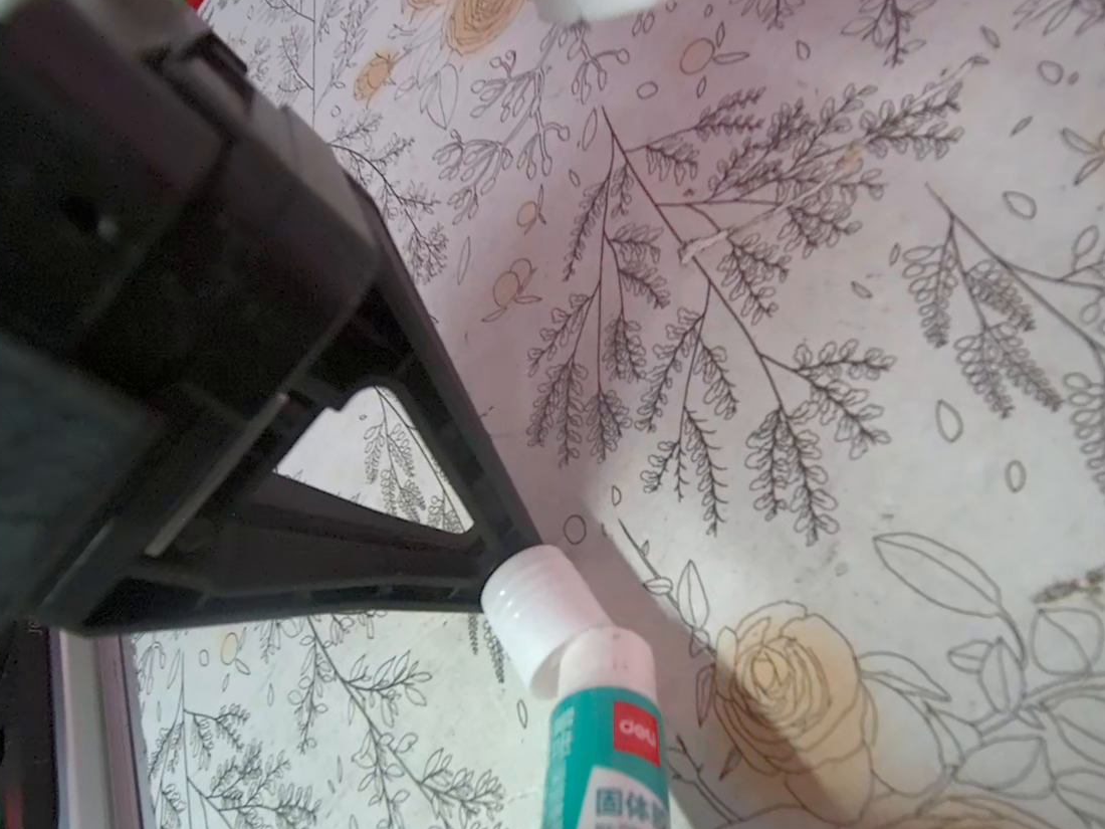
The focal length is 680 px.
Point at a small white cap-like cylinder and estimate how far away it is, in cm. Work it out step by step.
Location: (535, 600)
Endpoints: (502, 646), (588, 589)
Size in pixels = √((588 − 502)² + (646 − 589)²) = 103 px
Real size ≈ 1.8 cm
Distance = focal length × real size ÷ size in pixels = 680 × 1.8 ÷ 103 = 11.9 cm
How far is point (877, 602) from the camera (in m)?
0.110
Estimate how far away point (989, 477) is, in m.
0.105
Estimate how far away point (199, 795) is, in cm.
19.5
